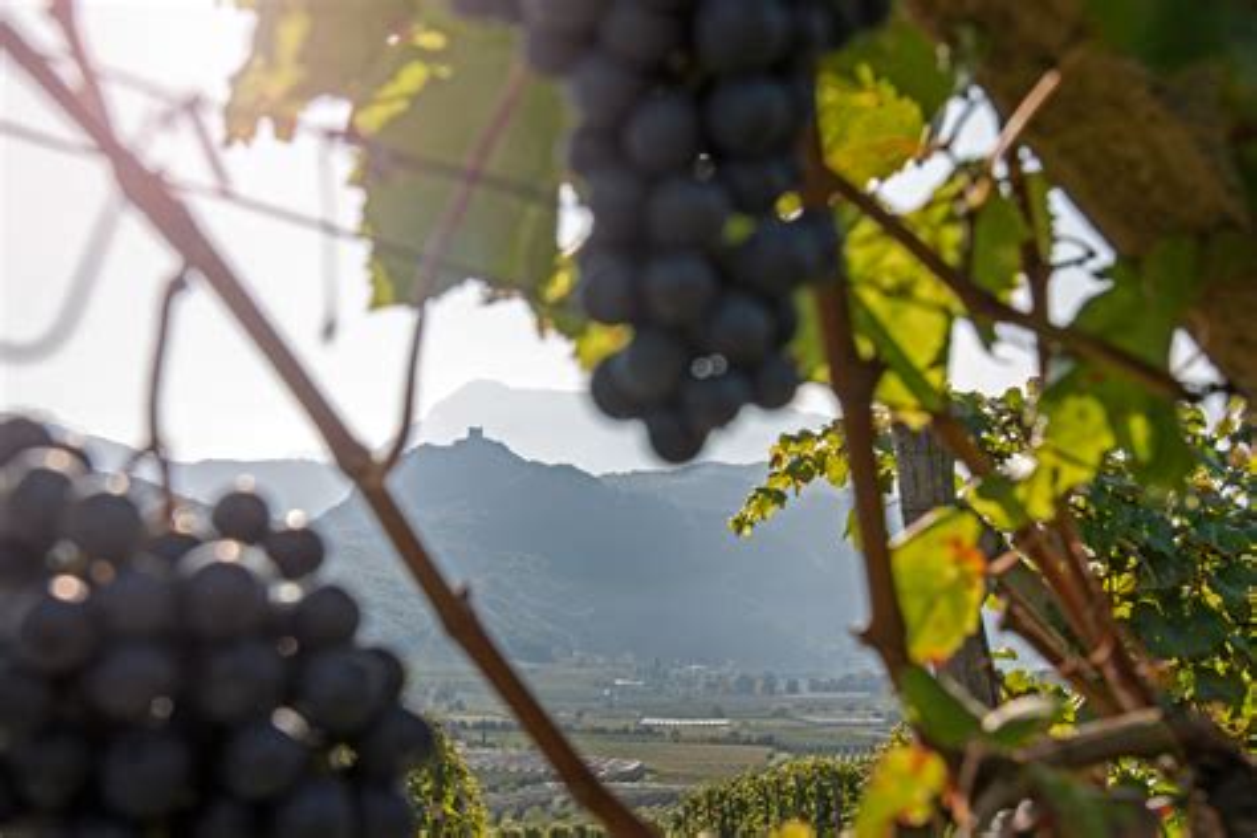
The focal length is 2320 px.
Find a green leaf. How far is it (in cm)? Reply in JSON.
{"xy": [940, 582], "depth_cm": 86.8}
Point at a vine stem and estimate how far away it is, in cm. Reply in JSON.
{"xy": [995, 303], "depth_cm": 85.0}
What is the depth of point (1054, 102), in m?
0.776
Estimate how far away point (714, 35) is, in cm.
64.3
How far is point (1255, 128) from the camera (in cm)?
77.5
